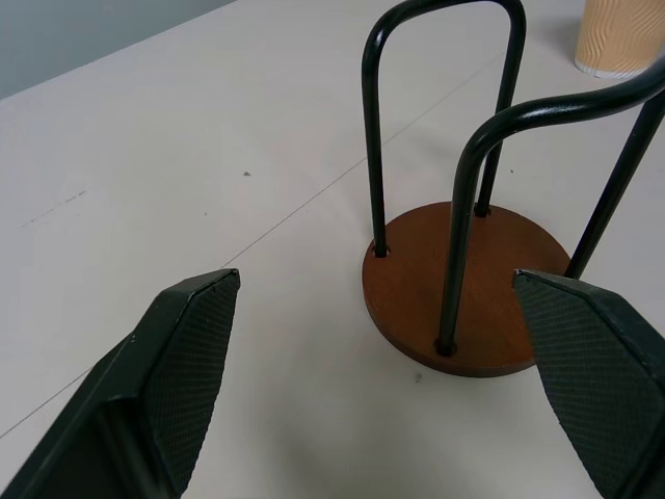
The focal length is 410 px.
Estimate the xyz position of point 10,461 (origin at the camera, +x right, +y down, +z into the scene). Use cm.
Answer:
(-15.1, 9.8, 18.9)

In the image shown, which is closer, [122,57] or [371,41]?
[371,41]

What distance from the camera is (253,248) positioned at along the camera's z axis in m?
0.26

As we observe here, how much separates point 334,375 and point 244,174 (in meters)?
0.18

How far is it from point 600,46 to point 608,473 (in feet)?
1.17

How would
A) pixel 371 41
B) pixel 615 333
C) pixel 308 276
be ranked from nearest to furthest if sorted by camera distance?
pixel 615 333 < pixel 371 41 < pixel 308 276

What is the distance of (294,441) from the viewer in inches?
6.64

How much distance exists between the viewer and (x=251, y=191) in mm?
296

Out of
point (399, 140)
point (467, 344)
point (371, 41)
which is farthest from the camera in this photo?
point (399, 140)

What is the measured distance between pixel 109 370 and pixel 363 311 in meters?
0.16

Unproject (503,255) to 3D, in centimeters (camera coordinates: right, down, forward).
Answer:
(9.0, 0.1, 21.6)

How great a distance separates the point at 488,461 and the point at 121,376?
0.14 m

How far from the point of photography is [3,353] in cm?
23.1

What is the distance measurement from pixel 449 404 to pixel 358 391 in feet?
0.13

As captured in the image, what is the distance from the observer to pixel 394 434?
17.0cm

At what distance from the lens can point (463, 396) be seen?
0.18 m

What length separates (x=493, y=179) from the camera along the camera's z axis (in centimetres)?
21.9

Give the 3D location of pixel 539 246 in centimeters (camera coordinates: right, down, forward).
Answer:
(11.0, -0.3, 21.5)

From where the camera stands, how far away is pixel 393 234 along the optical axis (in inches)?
9.30

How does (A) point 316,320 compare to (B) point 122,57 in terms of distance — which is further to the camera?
(B) point 122,57

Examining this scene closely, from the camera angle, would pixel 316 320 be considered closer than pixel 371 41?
No

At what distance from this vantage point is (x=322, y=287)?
0.23 m
